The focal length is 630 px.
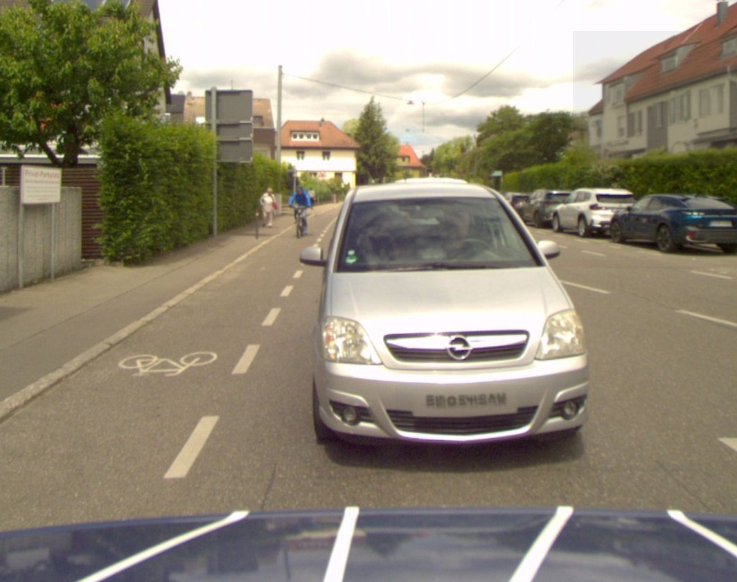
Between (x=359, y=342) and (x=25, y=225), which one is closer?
(x=359, y=342)

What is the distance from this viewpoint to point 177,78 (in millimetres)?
14412

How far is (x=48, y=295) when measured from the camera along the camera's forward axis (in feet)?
32.6

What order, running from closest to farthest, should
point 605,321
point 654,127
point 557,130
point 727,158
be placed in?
1. point 605,321
2. point 727,158
3. point 654,127
4. point 557,130

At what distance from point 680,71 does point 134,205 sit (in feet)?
130

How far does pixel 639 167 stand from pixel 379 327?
24.2m

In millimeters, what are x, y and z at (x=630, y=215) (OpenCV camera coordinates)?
(7265, -2149, 17620)

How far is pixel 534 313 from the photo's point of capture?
3.92 metres

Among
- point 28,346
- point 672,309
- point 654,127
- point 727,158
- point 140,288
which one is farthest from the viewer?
point 654,127

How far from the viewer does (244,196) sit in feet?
76.4

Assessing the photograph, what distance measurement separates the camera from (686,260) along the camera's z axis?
1505 centimetres

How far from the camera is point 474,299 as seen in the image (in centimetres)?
391

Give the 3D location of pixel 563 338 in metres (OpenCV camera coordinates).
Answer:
(1.10, 0.25, 3.71)

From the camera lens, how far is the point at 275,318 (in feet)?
28.0

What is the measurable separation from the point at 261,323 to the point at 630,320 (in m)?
4.67

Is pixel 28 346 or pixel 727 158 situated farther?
pixel 727 158

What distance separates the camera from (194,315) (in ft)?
29.0

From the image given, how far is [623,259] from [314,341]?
13046mm

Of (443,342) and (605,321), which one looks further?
(605,321)

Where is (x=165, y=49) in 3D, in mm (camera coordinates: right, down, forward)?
(-10635, -12545, 31007)

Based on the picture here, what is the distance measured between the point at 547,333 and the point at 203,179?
14.0m

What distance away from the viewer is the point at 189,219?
1511cm

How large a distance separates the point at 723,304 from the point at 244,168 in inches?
685
